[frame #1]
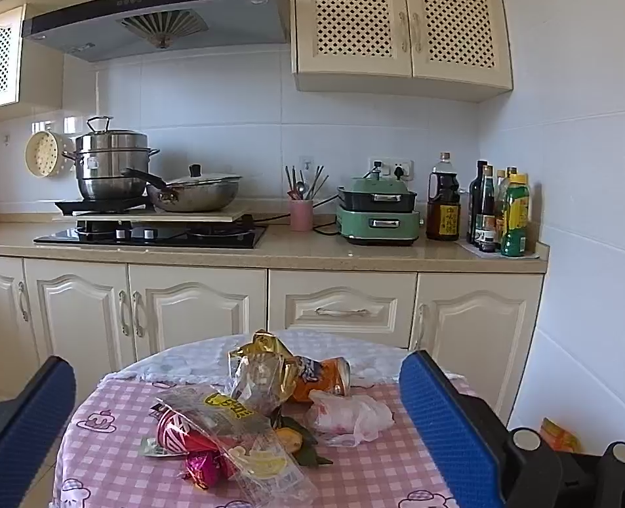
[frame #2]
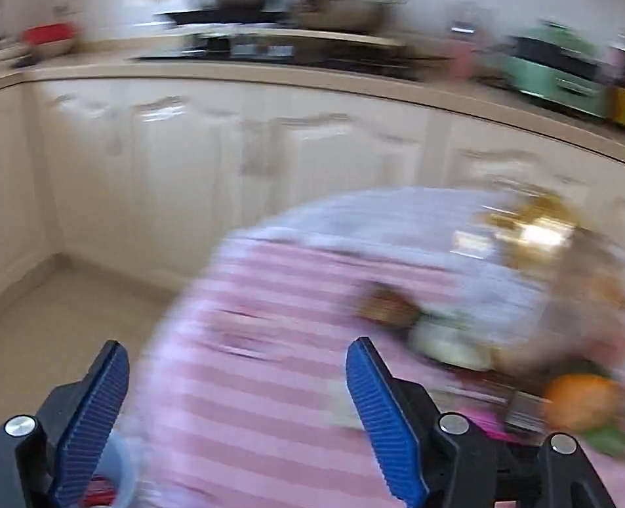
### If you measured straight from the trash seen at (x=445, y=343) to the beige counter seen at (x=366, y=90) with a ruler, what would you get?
About 66 cm

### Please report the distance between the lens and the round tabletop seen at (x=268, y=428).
About 20 cm

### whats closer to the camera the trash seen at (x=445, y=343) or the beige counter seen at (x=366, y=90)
The trash

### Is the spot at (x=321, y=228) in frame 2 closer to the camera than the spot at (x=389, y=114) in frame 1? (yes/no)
Yes

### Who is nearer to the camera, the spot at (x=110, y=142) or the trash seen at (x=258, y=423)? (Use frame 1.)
The trash seen at (x=258, y=423)

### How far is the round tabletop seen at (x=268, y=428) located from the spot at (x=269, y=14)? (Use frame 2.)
About 112 cm

